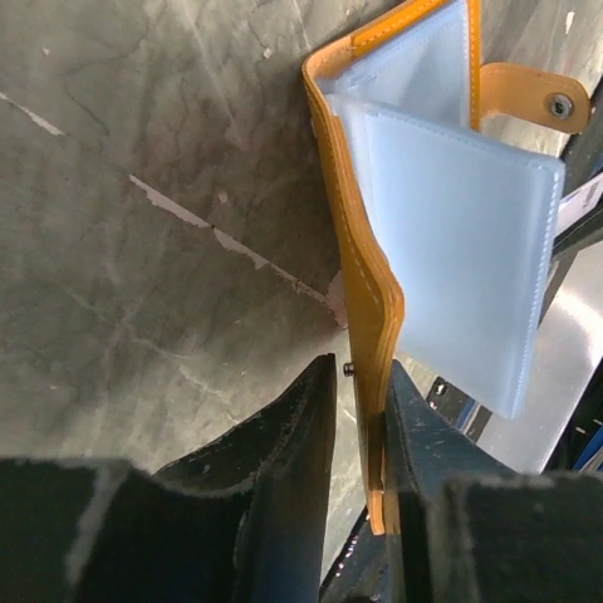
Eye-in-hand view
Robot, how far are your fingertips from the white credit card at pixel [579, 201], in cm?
9.2 cm
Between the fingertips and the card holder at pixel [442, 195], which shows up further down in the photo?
the fingertips
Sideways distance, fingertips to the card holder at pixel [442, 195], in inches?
right by 0.8 in
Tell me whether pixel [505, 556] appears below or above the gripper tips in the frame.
below
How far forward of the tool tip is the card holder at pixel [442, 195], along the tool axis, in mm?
27 mm
